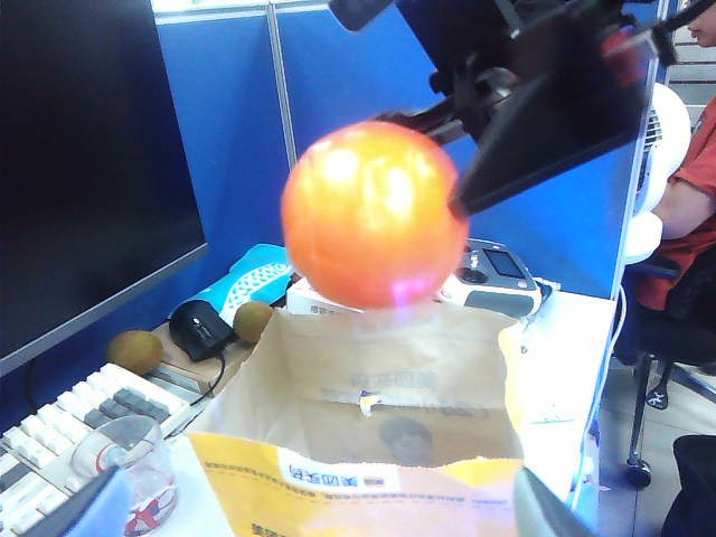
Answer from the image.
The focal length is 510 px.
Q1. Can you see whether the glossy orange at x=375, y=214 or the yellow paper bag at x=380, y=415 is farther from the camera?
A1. yellow paper bag

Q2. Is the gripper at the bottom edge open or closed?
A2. Open, fingers wide apart

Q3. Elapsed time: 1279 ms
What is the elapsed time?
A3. 1279 ms

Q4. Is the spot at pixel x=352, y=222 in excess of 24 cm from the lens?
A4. No

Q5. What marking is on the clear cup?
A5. A red design

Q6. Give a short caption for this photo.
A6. A black robotic gripper holds a shiny orange-red round object above an open paper bag on a cluttered desk.

